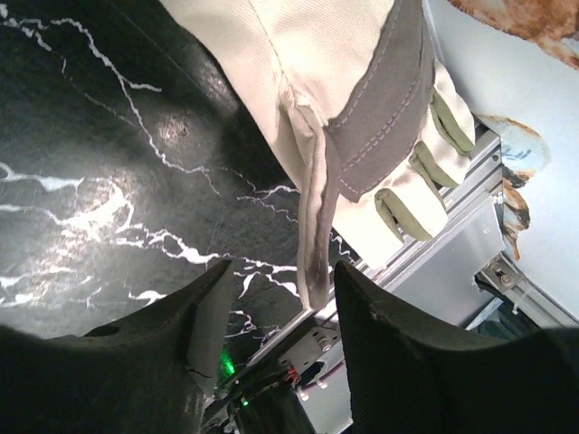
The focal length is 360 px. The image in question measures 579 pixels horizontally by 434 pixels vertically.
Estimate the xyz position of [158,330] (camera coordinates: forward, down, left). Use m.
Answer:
(0.074, 0.023, 0.027)

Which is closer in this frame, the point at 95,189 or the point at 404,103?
the point at 95,189

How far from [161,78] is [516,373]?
0.12m

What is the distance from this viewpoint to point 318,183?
0.14m

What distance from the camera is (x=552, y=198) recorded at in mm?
274

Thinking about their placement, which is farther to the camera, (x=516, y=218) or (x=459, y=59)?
(x=516, y=218)

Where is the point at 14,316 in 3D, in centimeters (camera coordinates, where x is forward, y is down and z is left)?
(15.6, 4.3, 12.2)

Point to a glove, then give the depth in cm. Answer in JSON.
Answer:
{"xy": [362, 99], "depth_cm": 15.2}

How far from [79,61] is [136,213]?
2.53 inches

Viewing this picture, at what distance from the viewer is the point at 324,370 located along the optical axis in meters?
0.43

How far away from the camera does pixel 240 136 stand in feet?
0.50

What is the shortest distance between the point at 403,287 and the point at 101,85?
0.33 metres

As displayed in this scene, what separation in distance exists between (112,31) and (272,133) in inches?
2.39

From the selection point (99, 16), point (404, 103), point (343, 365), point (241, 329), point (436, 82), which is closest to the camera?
point (99, 16)

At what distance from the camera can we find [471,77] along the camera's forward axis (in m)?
0.23

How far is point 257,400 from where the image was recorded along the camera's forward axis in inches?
12.48

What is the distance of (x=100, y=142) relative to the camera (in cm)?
12.5

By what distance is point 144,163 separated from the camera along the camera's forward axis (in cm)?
13.8
